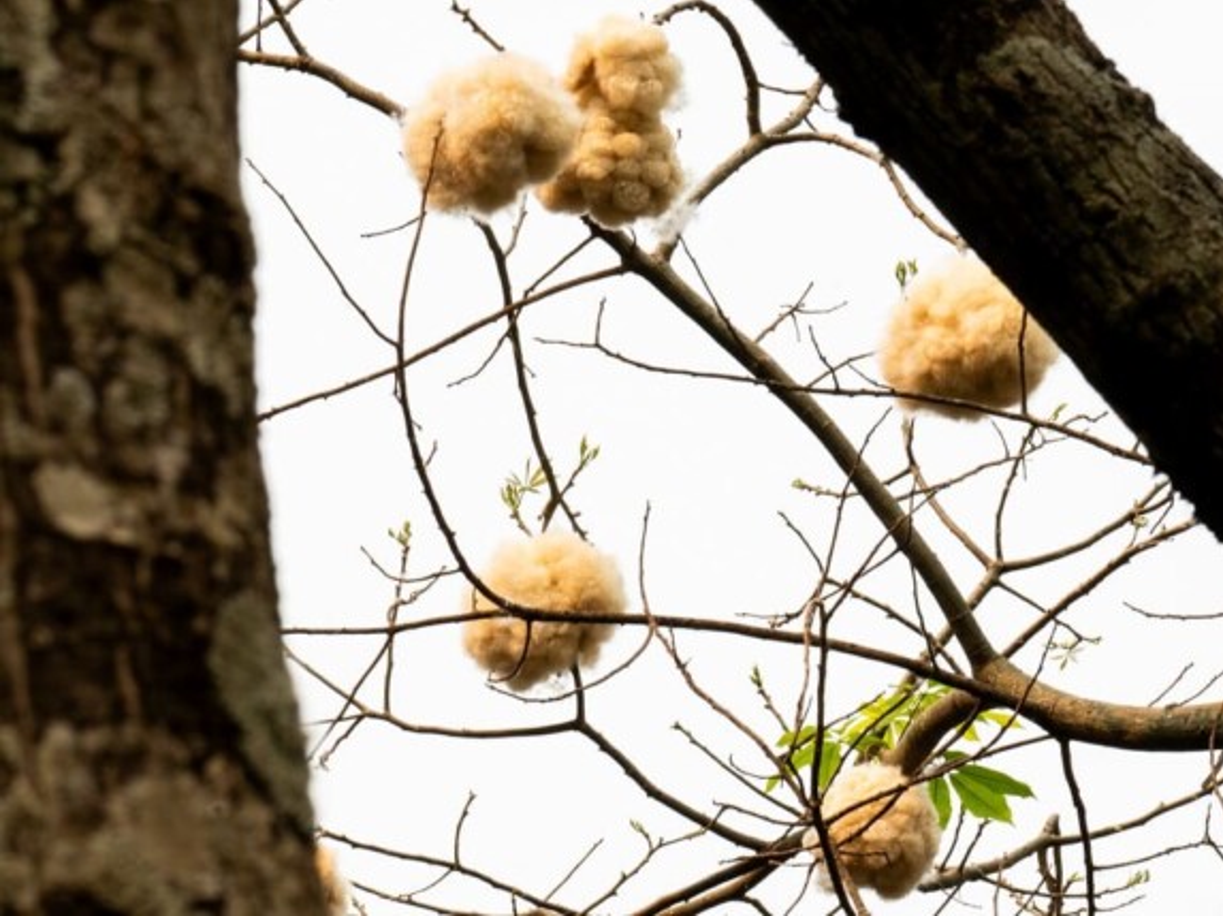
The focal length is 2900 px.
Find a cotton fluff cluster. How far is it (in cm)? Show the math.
Pixel: (620, 127)
Endpoints: (611, 223), (630, 20)
Size in pixels = sqrt((630 - 611)**2 + (223 - 20)**2) = 204 px
Real size ~ 16.1 cm
Distance from the camera = focal length * real size / size in pixels = 2900 * 16.1 / 204 = 228.9 cm
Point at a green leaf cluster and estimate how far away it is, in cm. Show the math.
Pixel: (888, 733)
Endpoints: (784, 733), (1031, 788)
Size in pixels = sqrt((1031 - 784)**2 + (788 - 733)**2) = 253 px
Real size ~ 21.0 cm
Distance from the camera = focal length * real size / size in pixels = 2900 * 21.0 / 253 = 240.7 cm
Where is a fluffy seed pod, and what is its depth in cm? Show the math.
Pixel: (963, 340)
Endpoints: (891, 321), (1049, 364)
Size in pixels = sqrt((1049 - 891)**2 + (364 - 321)**2) = 164 px
Real size ~ 12.7 cm
Distance from the camera = focal length * real size / size in pixels = 2900 * 12.7 / 164 = 224.6 cm
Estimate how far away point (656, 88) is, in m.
2.294
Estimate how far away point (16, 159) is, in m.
1.141
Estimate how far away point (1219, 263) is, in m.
1.572
